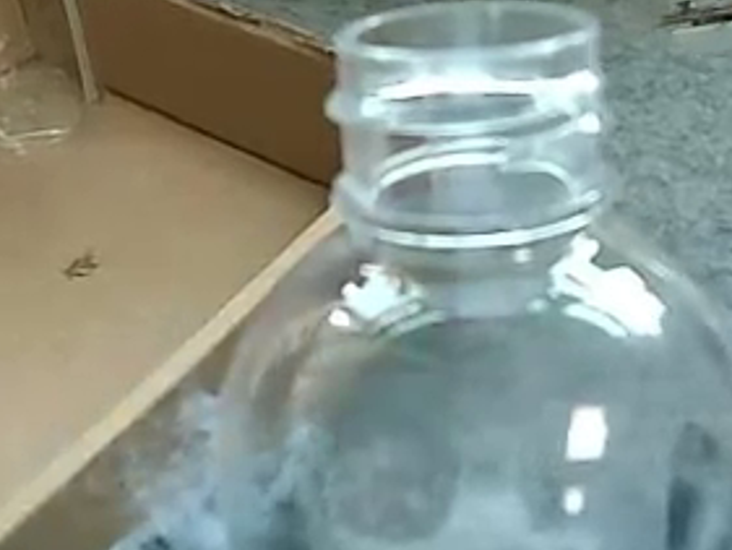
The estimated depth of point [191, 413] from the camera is 215 millimetres.
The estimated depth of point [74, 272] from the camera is 284 millimetres.
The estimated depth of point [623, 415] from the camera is 98 millimetres.
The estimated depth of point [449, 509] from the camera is 100 millimetres.
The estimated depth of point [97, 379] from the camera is 260 millimetres.
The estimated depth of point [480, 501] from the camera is 99 millimetres.
